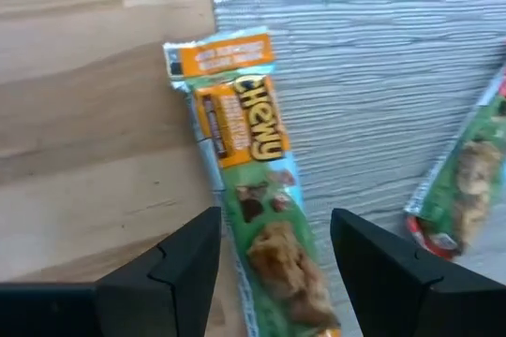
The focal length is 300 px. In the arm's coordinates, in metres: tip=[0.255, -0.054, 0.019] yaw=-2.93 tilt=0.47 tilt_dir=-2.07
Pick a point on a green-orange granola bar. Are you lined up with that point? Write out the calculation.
Green-orange granola bar: at (251, 178)
Spot straight below the gripper: (277, 222)
Gap right in the image ~ -0.009 m
Gap up in the image ~ 0.016 m
Image right, in the arm's axes = (cos(yaw), sin(yaw)) = (cos(-2.93), sin(-2.93)) = (-0.978, -0.210)
Image up, in the arm's axes = (-sin(yaw), cos(yaw)) = (0.210, -0.978)
Move = gap right * image right + gap up * image up = -0.009 * (-0.978, -0.210) + 0.016 * (0.210, -0.978) = (0.012, -0.014) m
New position = tip + move = (0.255, -0.054) + (0.012, -0.014) = (0.267, -0.068) m
Length of the move = sqrt(0.012**2 + (-0.014)**2) = 0.018 m
Lined up (within 0.02 m)? 0.018 < 0.02, so yes
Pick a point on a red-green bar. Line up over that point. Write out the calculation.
Red-green bar: at (476, 164)
Spot straight below the gripper: (277, 222)
Gap right in the image ~ 0.100 m
Gap up in the image ~ 0.022 m
Image right, in the arm's axes = (cos(yaw), sin(yaw)) = (cos(-2.93), sin(-2.93)) = (-0.978, -0.210)
Image up, in the arm's axes = (-sin(yaw), cos(yaw)) = (0.210, -0.978)
Move = gap right * image right + gap up * image up = 0.100 * (-0.978, -0.210) + 0.022 * (0.210, -0.978) = (-0.093, -0.043) m
New position = tip + move = (0.255, -0.054) + (-0.093, -0.043) = (0.162, -0.097) m
Length of the move = sqrt((-0.093)**2 + (-0.043)**2) = 0.102 m
Lined up already (within 0.02 m)? 0.102 >= 0.02, so no
